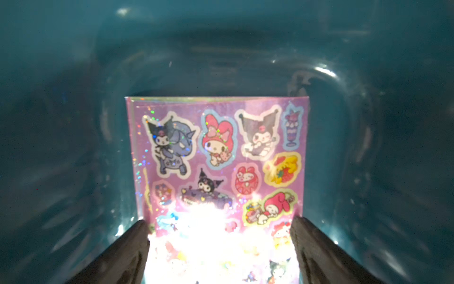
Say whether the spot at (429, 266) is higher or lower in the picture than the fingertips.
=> In the picture, the spot at (429, 266) appears lower than the fingertips.
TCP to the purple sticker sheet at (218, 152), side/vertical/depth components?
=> 0.2 cm left, 4.6 cm up and 0.5 cm forward from the fingertips.
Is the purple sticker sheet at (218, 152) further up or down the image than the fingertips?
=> In the image, the purple sticker sheet at (218, 152) appears further up.
